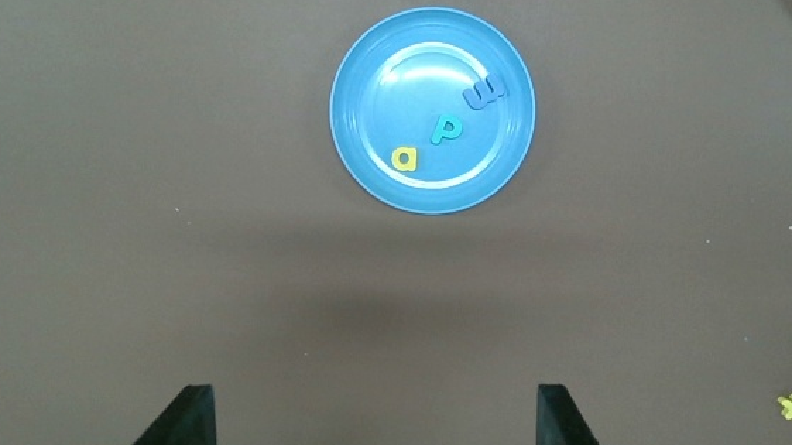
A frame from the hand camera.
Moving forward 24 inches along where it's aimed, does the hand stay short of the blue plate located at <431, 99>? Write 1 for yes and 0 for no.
0
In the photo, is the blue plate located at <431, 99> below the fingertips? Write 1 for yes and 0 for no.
0
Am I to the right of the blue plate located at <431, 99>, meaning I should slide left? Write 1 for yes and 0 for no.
0
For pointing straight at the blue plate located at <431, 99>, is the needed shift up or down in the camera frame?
up
